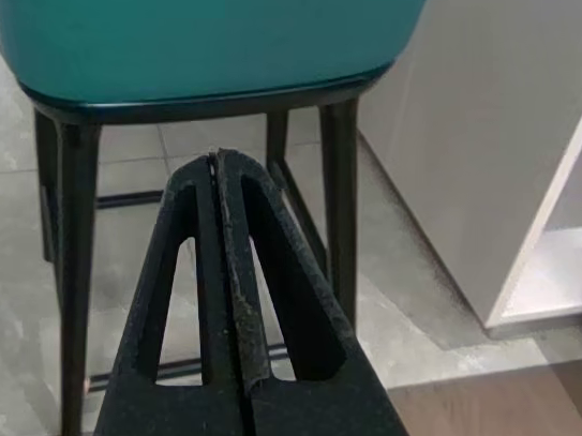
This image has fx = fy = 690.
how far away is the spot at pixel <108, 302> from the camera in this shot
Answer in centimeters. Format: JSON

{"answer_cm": 106.8}

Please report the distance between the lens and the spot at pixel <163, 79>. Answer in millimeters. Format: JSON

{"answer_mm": 542}

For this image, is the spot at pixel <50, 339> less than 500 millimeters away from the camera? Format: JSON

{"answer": false}

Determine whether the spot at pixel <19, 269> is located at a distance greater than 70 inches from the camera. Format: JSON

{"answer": false}

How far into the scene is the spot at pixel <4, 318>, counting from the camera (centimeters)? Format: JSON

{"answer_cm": 101.4}

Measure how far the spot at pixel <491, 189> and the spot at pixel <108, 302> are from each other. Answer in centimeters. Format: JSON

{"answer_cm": 57.7}

